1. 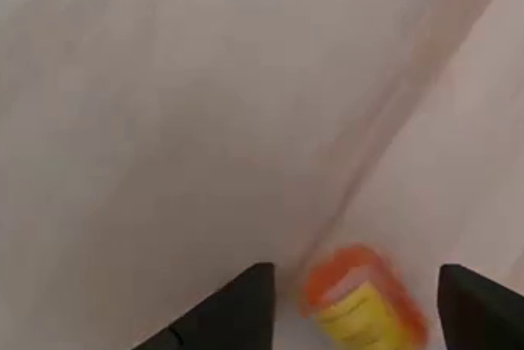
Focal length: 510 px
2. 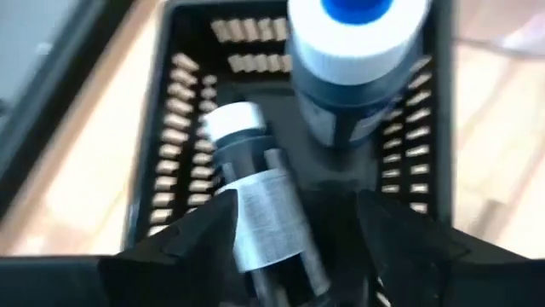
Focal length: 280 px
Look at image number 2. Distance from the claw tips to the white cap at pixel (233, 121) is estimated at 46 mm.
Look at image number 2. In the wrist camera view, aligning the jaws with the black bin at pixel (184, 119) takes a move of 54 mm left and 27 mm up.
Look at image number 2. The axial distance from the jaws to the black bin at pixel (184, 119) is 33 mm.
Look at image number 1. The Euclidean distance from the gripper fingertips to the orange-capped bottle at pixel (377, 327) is 12 mm.
